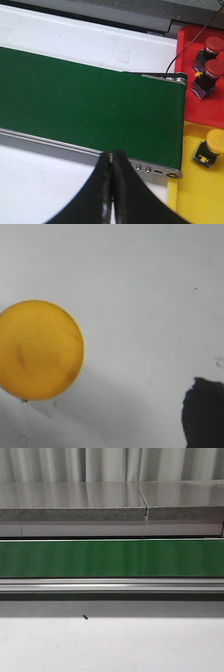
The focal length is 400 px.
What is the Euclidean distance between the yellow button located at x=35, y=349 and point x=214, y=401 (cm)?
roughly 6.8 centimetres
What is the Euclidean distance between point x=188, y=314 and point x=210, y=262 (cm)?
roughly 3.8 centimetres
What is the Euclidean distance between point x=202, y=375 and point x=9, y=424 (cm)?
roughly 11.8 centimetres
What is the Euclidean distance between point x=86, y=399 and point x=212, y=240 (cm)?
roughly 13.1 centimetres
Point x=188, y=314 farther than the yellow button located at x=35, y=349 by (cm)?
roughly 10.5 centimetres
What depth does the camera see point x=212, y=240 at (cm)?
roughly 26.8 centimetres
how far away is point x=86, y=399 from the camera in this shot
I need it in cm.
roughly 23.0 centimetres
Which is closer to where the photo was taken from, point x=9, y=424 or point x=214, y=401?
point x=214, y=401
